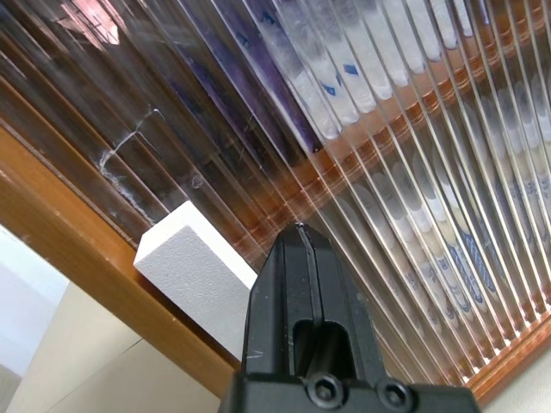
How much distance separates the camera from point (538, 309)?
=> 0.17 m
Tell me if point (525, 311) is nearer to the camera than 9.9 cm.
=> no
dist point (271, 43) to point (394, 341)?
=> 0.13 m
